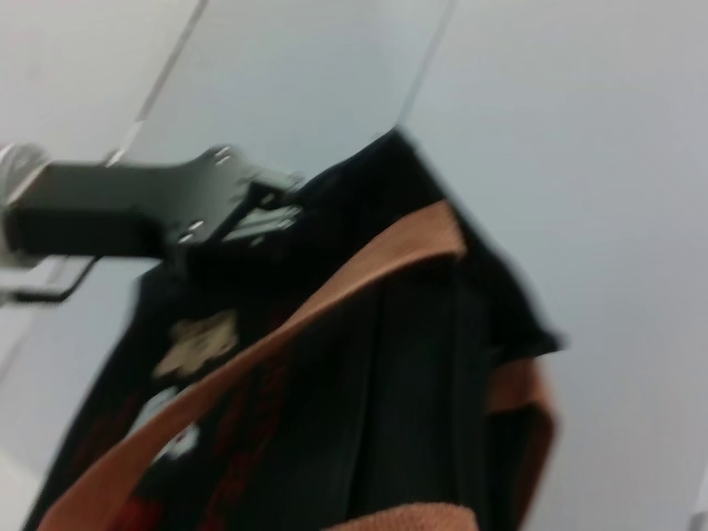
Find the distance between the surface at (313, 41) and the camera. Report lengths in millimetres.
about 874 mm

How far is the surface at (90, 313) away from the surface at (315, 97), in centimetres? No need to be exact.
about 38 cm

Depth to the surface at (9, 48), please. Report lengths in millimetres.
about 797 mm

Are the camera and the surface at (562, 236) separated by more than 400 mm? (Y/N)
Y

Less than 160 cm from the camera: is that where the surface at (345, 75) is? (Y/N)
Y

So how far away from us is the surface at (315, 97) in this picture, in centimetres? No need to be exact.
about 83 cm

